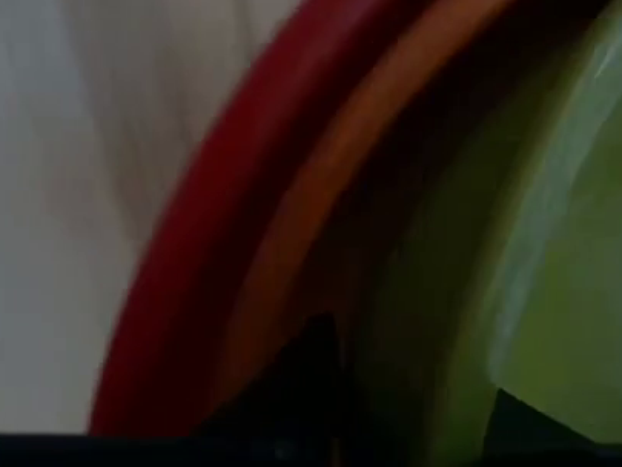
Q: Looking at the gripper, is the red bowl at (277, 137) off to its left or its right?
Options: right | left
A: left
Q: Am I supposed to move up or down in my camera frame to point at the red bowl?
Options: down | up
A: up
